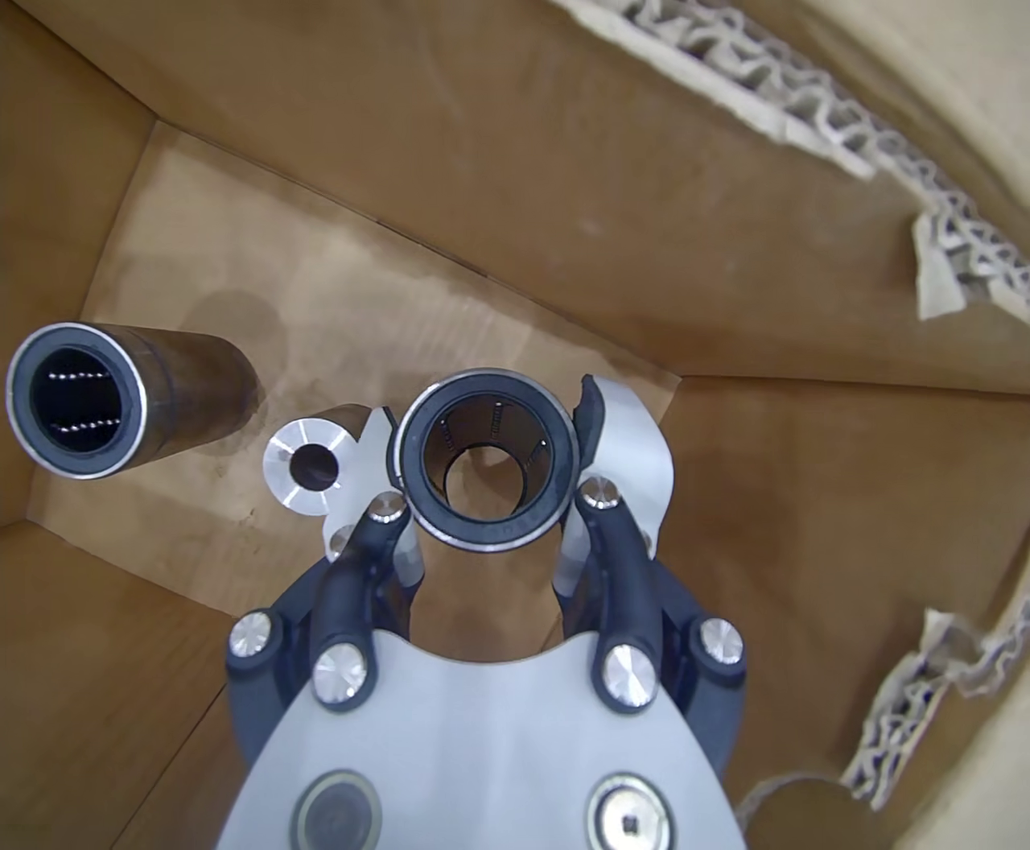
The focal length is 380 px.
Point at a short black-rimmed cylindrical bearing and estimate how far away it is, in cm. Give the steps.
Pixel: (482, 525)
Endpoints: (447, 378), (529, 542)
Span in pixels = sqrt((529 - 447)^2 + (542 - 378)^2) = 183 px
Actual span ≈ 4.9 cm
Distance from the camera = focal length * actual span / span in pixels = 380 * 4.9 / 183 = 10.2 cm
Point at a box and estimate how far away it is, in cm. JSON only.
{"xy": [482, 162], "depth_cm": 8.7}
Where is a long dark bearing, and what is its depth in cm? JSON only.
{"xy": [76, 398], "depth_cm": 12.6}
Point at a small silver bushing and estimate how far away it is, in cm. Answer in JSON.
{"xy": [311, 467], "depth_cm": 14.6}
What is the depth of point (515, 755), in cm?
4.6
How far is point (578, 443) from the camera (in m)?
0.096
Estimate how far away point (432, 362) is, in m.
0.186
